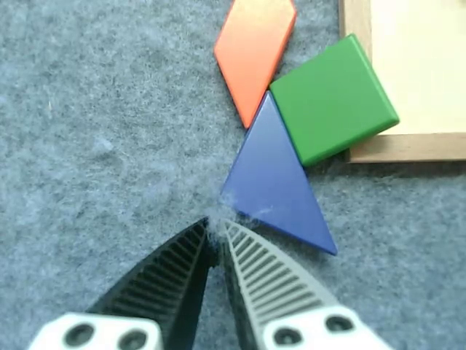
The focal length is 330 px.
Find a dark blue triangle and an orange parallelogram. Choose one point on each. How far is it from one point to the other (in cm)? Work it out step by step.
Dark blue triangle: pixel (275, 182), depth ≈ 12.0 cm
Orange parallelogram: pixel (255, 47), depth ≈ 12.6 cm
Gap across the image ≈ 5.2 cm
Depth gap = 12.6 - 12.0 = 0.6 cm
Distance = sqrt(gap across the image^2 + depth gap^2) = sqrt(5.2^2 + 0.6^2) = 5.2 cm
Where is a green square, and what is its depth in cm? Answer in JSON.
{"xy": [333, 98], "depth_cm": 11.6}
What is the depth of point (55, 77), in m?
0.141
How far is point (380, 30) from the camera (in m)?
0.128
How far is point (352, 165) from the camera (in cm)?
13.0
